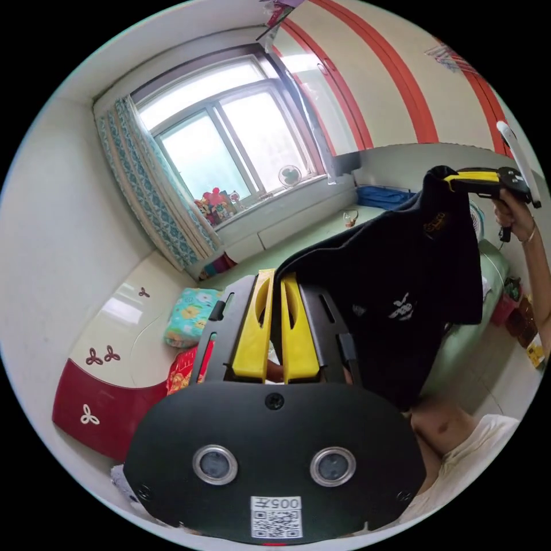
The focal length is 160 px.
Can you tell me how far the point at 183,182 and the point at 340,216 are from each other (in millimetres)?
1920

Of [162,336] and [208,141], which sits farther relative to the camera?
[208,141]

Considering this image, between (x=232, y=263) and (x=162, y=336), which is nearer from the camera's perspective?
(x=162, y=336)

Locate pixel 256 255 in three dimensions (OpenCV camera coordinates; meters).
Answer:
(-0.254, -0.285, 1.882)

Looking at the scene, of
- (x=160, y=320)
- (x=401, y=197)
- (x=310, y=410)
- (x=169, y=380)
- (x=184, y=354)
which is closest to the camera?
(x=310, y=410)

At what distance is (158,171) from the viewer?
1.17 meters

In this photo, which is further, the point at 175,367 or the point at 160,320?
the point at 160,320

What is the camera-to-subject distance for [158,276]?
131.1cm

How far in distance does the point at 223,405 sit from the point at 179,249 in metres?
1.92

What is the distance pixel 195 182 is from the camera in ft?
5.15

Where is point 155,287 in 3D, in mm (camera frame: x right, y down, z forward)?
(-1098, 73, 1200)

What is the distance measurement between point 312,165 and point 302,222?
2.541 ft

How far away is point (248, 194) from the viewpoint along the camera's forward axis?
1796 mm

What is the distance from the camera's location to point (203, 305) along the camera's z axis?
1230 millimetres

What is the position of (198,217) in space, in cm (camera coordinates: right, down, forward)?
(-86.8, -66.5, 155.3)

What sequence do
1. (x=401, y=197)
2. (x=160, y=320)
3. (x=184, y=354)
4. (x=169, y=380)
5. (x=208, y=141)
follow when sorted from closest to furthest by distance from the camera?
(x=169, y=380) → (x=184, y=354) → (x=160, y=320) → (x=401, y=197) → (x=208, y=141)

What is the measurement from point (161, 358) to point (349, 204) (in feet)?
8.24

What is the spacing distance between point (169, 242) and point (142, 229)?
0.39 m

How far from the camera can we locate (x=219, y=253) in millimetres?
1830

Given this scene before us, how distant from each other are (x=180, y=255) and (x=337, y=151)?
1958 millimetres

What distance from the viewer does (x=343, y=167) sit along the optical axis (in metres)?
1.41

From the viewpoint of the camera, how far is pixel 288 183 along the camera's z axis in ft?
5.64

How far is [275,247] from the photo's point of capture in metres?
1.85
